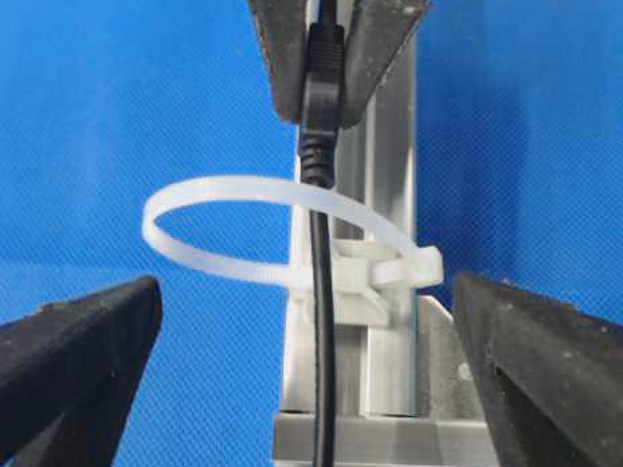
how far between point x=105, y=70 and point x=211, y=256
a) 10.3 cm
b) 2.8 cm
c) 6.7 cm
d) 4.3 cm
a) 10.3 cm
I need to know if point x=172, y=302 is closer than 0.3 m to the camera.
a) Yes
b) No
a) Yes
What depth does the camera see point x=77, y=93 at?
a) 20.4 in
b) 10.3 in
b) 10.3 in
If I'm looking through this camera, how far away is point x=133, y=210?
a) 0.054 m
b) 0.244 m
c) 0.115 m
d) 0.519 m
b) 0.244 m
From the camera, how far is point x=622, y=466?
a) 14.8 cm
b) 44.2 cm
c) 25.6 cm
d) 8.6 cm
d) 8.6 cm
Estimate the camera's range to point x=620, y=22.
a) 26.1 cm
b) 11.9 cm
a) 26.1 cm
